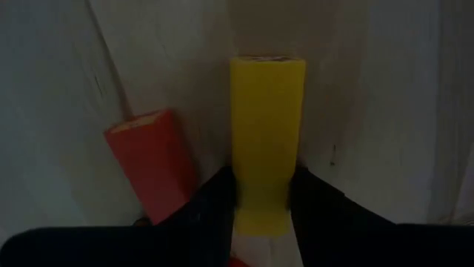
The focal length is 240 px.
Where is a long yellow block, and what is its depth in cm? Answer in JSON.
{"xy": [267, 77], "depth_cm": 7.7}
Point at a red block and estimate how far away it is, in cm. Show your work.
Position in the image: (145, 140)
Edges: (128, 178), (186, 149)
Size in the image = sqrt((186 - 128)^2 + (178 - 149)^2) = 65 px
Actual size ≈ 2.5 cm
Distance from the camera = focal length * actual size / size in the image = 240 * 2.5 / 65 = 9.2 cm
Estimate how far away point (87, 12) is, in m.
0.09
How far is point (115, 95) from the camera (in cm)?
9.7
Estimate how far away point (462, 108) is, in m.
0.10
